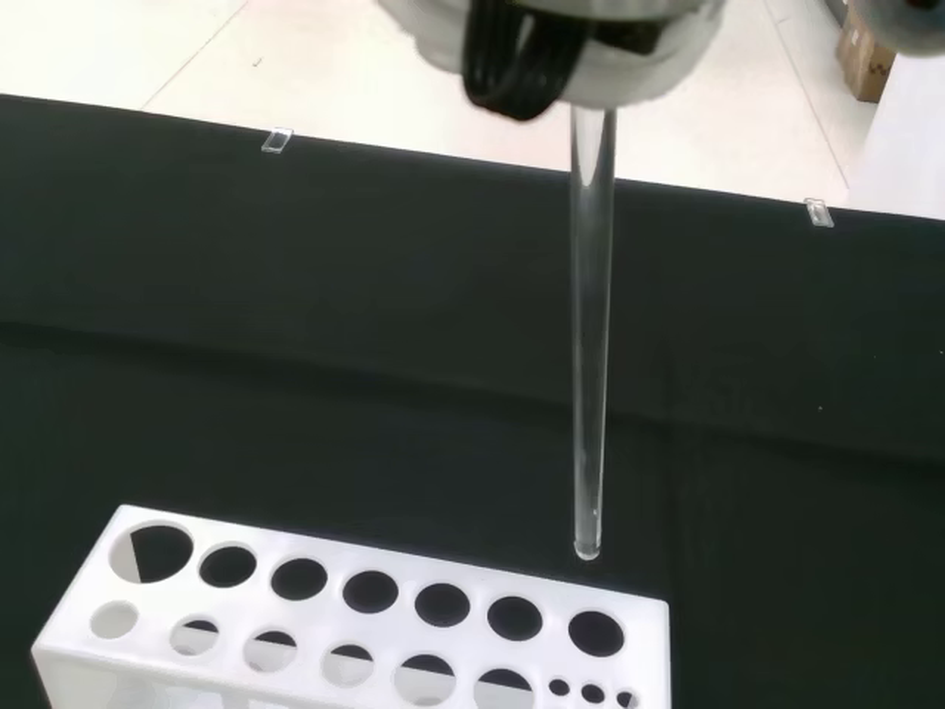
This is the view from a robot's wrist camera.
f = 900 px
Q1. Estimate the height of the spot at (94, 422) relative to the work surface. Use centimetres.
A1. 0 cm

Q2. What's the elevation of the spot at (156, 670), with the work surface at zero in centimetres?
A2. 7 cm

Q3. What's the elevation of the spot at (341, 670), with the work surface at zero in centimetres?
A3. 7 cm

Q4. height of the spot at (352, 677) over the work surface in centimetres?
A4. 7 cm

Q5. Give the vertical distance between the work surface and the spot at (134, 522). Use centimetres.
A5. 8 cm

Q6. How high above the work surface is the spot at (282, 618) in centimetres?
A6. 8 cm

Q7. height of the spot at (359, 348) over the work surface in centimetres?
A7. 0 cm

